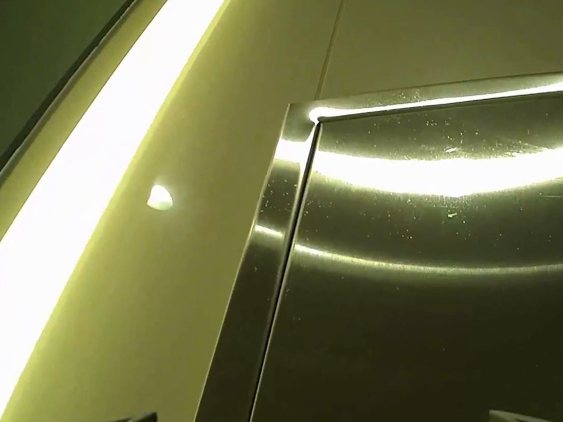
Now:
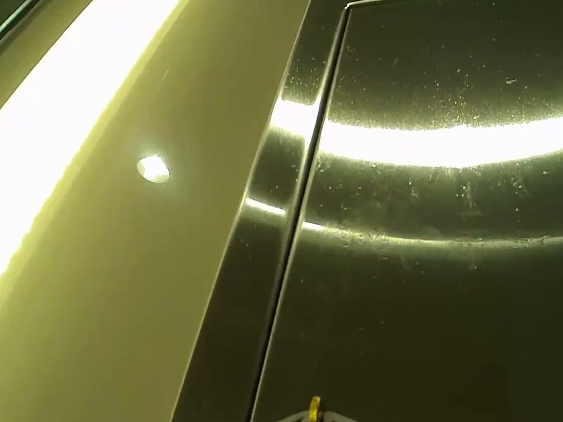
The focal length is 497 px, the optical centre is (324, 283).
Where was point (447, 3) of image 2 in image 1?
[405, 121]
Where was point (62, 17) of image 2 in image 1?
[65, 125]
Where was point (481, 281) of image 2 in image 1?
[406, 414]
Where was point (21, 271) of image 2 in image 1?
[39, 375]
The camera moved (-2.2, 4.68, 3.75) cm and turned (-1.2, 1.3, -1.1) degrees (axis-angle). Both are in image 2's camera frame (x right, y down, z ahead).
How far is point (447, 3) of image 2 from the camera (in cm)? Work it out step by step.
In image 1: (405, 121)
Lens distortion: too large to triangulate
Depth ~ 25.0 cm
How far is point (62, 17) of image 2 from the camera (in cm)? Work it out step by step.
In image 1: (65, 125)
Lens distortion: too large to triangulate
Depth ~ 29.2 cm
